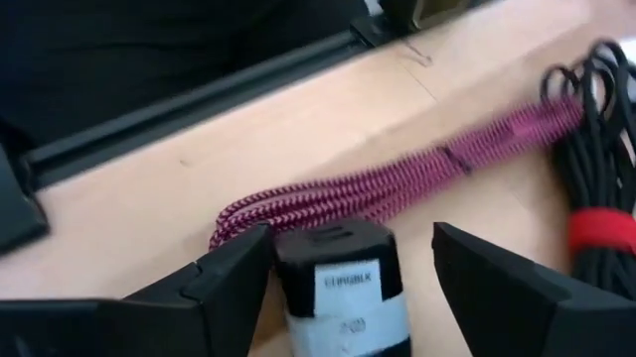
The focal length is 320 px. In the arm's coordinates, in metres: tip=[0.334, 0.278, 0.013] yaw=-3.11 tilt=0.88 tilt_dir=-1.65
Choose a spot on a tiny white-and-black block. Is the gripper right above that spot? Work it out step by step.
Tiny white-and-black block: pixel (343, 283)
Spot straight below the gripper: (350, 234)
Error right in the image ~ -0.006 m
Error up in the image ~ -0.020 m
Image right, in the arm's axes = (cos(yaw), sin(yaw)) = (cos(-3.11), sin(-3.11)) = (-1.000, -0.032)
Image up, in the arm's axes = (-sin(yaw), cos(yaw)) = (0.032, -1.000)
Move = error right * image right + error up * image up = -0.006 * (-1.000, -0.032) + (-0.020) * (0.032, -1.000) = (0.005, 0.020) m
New position = tip + move = (0.334, 0.278) + (0.005, 0.020) = (0.339, 0.298) m
Length of the move = sqrt(0.005**2 + 0.020**2) = 0.021 m
Lined up (within 0.02 m)? 0.021 >= 0.02, so no
